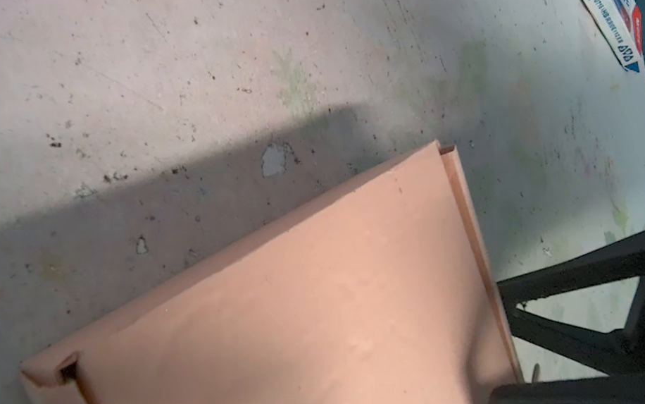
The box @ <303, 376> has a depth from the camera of 0.118 m.
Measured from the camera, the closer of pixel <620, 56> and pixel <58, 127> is pixel <58, 127>.
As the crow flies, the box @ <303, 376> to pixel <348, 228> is 0.042 m.
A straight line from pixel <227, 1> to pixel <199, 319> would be 0.119 m long.
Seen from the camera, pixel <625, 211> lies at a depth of 0.465 m.
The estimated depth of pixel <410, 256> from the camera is 0.158 m.
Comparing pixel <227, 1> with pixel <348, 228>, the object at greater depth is pixel <227, 1>.
